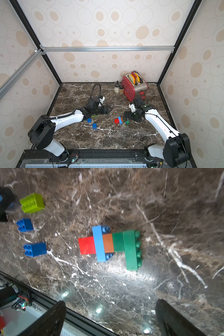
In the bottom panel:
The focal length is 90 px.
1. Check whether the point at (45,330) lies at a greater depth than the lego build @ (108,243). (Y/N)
N
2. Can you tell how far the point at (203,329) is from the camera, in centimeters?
17.1 cm
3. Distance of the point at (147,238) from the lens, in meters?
0.174 m
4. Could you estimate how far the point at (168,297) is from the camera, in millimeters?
182 mm
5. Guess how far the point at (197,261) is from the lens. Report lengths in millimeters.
153 mm
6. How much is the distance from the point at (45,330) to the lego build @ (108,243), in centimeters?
13.1 cm
